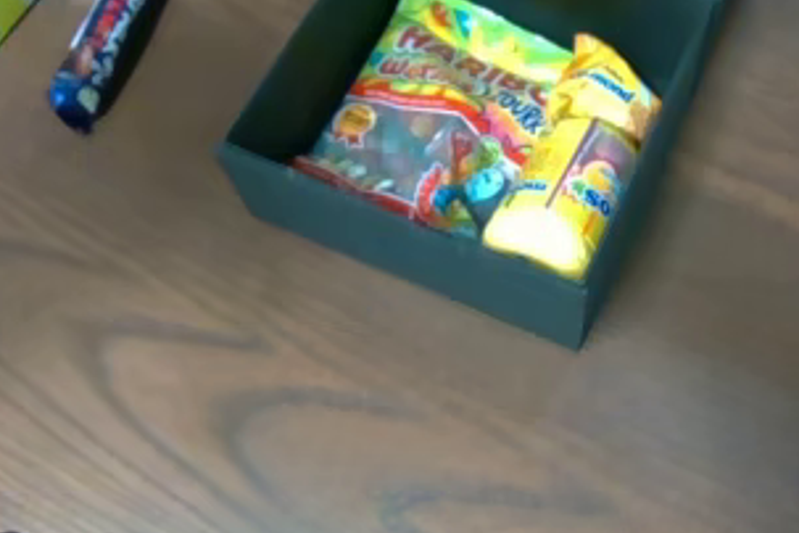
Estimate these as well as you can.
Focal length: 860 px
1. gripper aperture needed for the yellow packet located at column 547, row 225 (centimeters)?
4.6 cm
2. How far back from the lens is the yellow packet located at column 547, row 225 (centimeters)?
41.1 cm
